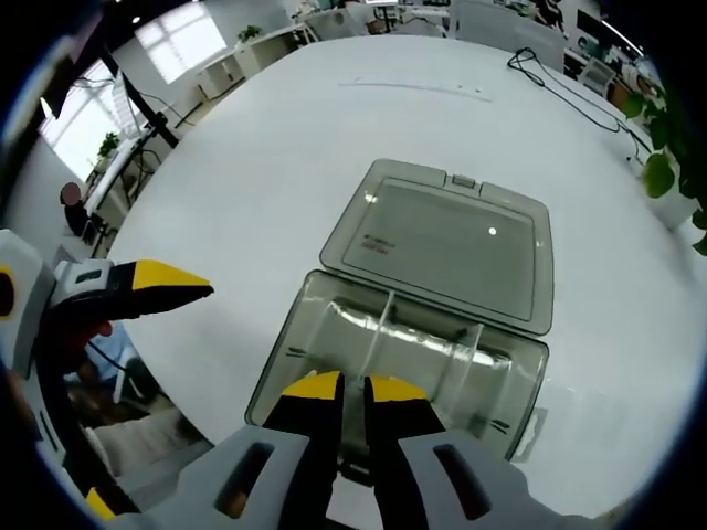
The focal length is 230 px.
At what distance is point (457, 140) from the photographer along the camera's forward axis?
228 millimetres

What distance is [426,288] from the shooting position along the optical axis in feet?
0.469

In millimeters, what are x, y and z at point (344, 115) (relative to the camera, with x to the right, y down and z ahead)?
(-15, -227, 289)

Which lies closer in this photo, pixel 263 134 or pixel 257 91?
pixel 263 134

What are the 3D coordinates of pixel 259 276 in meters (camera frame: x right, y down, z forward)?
(-0.089, 0.006, 0.207)

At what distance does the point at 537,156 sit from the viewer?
0.200 meters

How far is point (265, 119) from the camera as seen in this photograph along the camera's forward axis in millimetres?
342

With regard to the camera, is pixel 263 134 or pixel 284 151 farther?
pixel 263 134

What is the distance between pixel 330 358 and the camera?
0.164m

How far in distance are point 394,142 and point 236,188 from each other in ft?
0.686

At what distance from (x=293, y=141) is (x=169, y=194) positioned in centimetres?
27.4

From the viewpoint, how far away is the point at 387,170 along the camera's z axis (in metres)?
0.188

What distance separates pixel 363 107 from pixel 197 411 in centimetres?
44.2

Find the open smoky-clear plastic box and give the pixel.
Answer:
[285,358]

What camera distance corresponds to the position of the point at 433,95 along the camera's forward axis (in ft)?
0.921

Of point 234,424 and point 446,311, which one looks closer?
point 446,311

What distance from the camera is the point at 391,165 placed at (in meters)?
0.187

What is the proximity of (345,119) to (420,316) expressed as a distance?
286 mm
